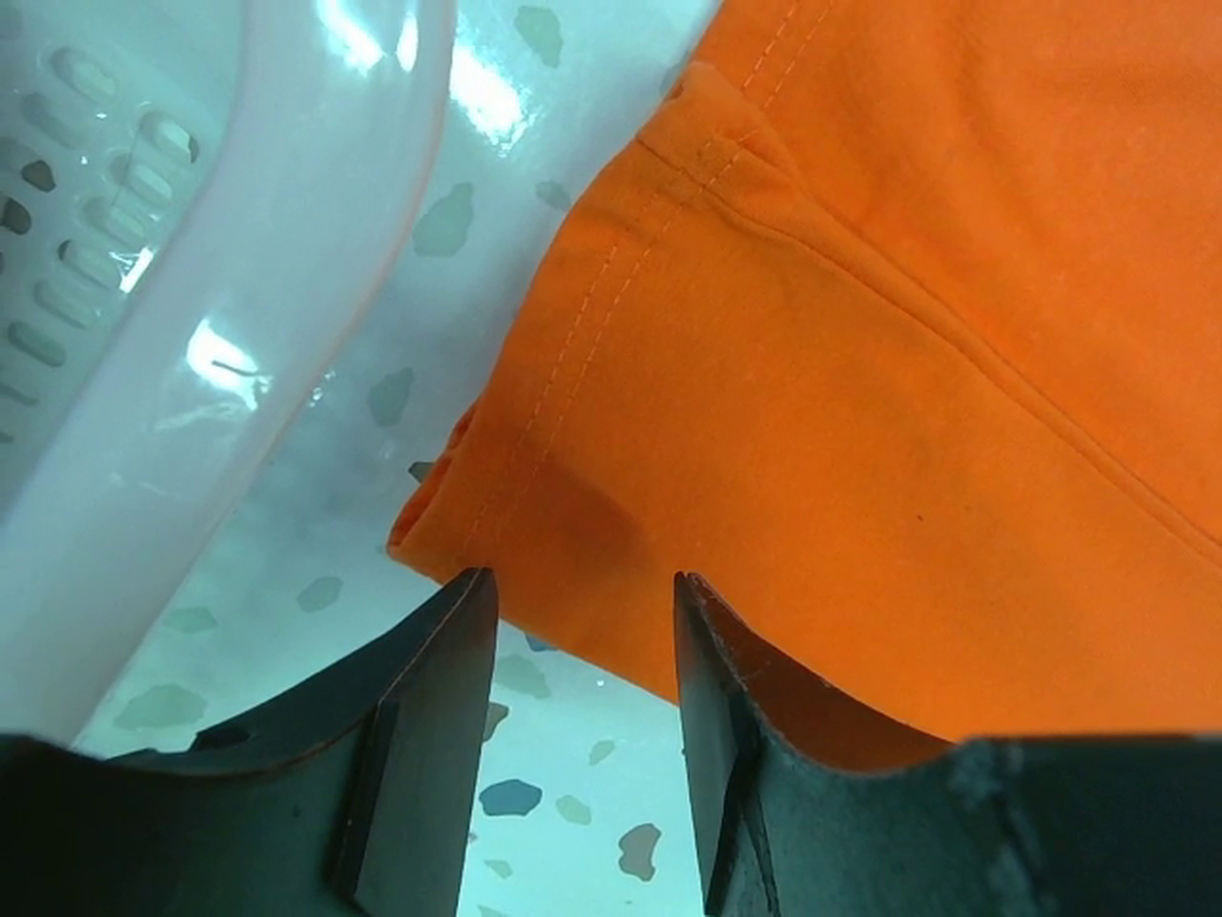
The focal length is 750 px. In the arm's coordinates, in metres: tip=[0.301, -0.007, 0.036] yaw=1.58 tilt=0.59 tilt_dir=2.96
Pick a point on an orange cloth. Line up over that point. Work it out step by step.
Orange cloth: pixel (863, 354)
Going straight down, the gripper lands at: (573, 544)
Gap right in the picture ~ 0.065 m
Gap up in the picture ~ 0.043 m
Picture right, in the arm's axes = (cos(yaw), sin(yaw)) = (cos(1.58), sin(1.58)) = (-0.009, 1.000)
Picture up, in the arm's axes = (-sin(yaw), cos(yaw)) = (-1.000, -0.009)
Move = gap right * picture right + gap up * picture up = 0.065 * (-0.009, 1.000) + 0.043 * (-1.000, -0.009) = (-0.044, 0.065) m
New position = tip + move = (0.301, -0.007) + (-0.044, 0.065) = (0.257, 0.058) m
Length of the move = sqrt((-0.044)**2 + 0.065**2) = 0.078 m
Lined up before the move (within 0.02 m)? 0.078 >= 0.02, so no
